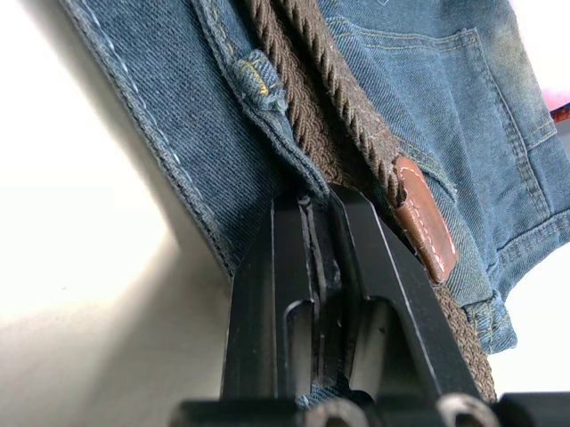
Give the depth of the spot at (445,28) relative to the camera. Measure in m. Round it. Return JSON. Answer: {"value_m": 0.21}
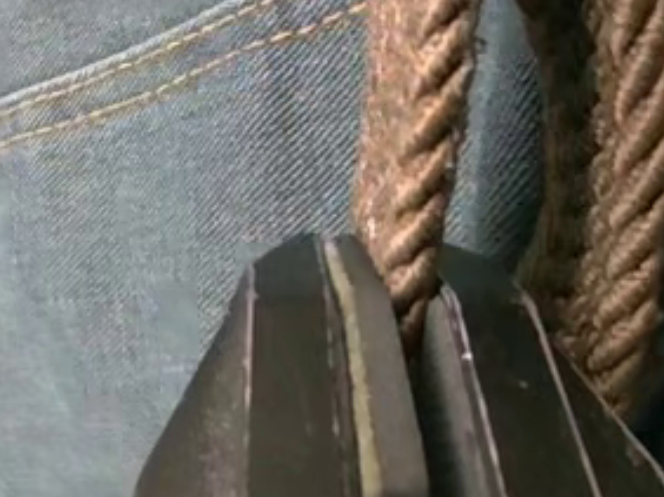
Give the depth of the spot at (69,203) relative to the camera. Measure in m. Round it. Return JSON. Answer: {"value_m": 0.16}
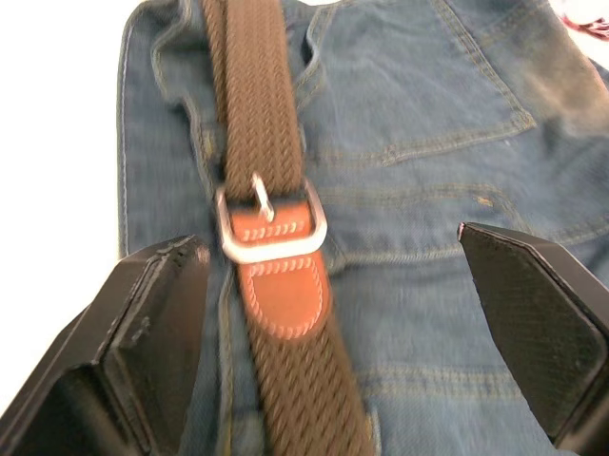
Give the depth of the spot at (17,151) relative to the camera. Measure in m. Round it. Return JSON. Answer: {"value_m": 0.16}
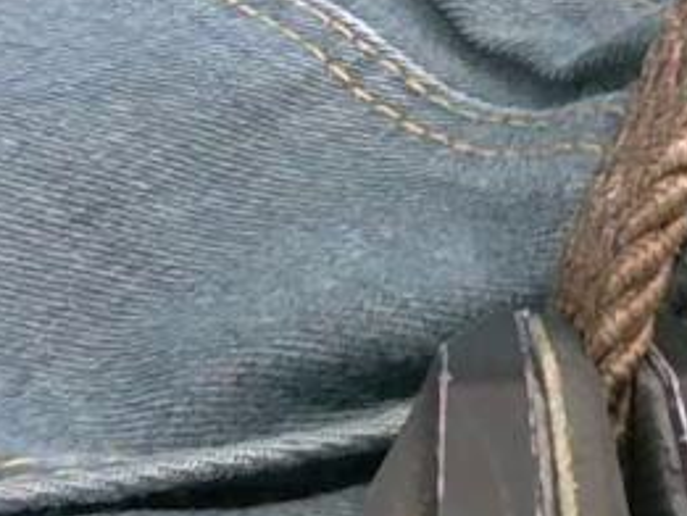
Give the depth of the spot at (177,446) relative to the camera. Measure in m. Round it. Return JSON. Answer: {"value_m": 0.11}
